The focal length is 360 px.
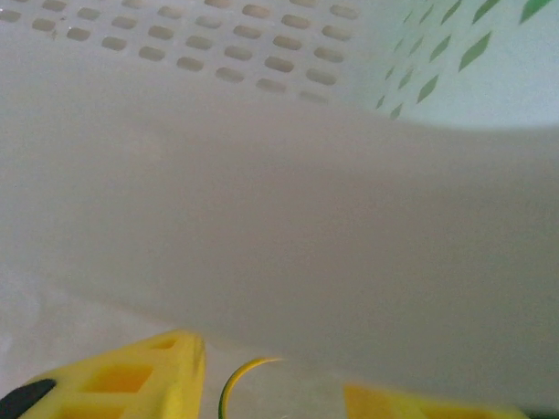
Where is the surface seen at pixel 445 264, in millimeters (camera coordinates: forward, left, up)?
(113, -52, -17)

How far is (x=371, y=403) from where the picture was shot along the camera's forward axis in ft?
0.221

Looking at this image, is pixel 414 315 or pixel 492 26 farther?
pixel 414 315

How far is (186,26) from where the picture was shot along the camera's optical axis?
0.135 metres

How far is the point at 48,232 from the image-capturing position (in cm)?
12.5

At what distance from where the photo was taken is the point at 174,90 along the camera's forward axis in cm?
12.8

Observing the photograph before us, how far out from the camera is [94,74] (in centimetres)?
13.2

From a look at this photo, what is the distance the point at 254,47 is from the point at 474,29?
0.085 meters

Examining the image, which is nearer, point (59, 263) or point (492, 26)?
point (492, 26)

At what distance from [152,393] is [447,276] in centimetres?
9.1

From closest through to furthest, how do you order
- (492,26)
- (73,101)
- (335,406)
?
(492,26) → (335,406) → (73,101)

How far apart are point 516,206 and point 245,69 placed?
10.3cm

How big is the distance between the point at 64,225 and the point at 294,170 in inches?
3.28

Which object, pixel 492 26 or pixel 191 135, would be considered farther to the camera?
pixel 191 135

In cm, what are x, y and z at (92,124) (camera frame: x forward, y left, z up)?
(12.9, 6.8, 3.1)

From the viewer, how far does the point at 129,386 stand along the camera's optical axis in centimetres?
7.3

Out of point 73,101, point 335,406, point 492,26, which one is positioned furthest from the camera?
point 73,101

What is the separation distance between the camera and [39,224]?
12.6 cm

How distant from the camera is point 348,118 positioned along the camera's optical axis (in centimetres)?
12.3

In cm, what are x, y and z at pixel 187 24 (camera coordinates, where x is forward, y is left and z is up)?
(13.6, 3.5, 7.0)

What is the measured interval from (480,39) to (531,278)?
8.3 cm

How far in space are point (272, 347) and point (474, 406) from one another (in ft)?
0.216

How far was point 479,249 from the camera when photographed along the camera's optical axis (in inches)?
4.49
